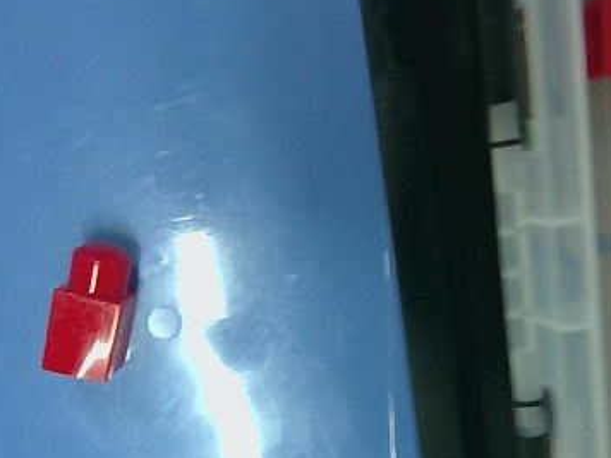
### Is the breadth of the red block near (95, 304) smaller than 6.8 cm? Write 1 for yes and 0 for no.
1

### Need the red block near (95, 304)'s length. In centimetres, please. Number only.
6.0

### Could you estimate how far the red block near (95, 304) is from the camera (centimetres)? Number only.
35.0

